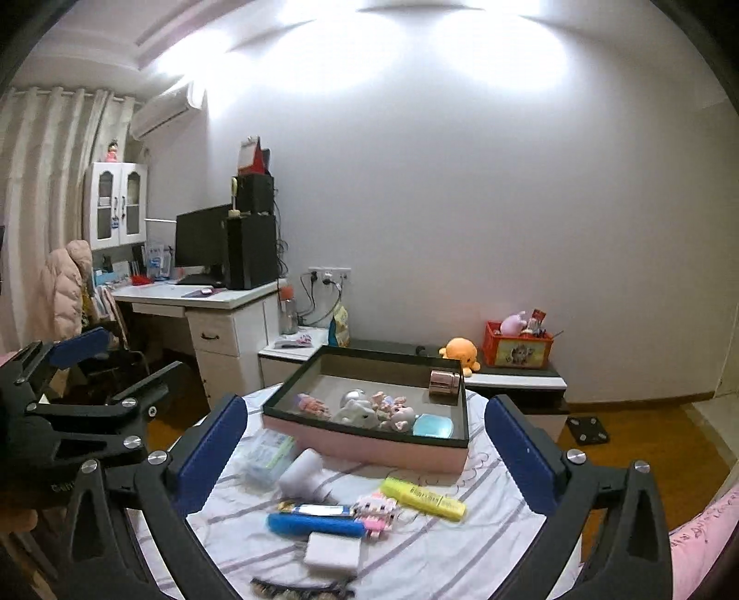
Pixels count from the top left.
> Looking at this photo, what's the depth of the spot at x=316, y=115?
129.1 cm
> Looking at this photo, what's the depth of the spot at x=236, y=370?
119.3 cm
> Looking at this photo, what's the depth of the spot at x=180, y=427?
129.1 cm
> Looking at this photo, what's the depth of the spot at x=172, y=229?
175.0 cm
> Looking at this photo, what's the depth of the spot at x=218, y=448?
8.0 cm
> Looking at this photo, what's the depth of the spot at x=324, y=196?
141.7 cm
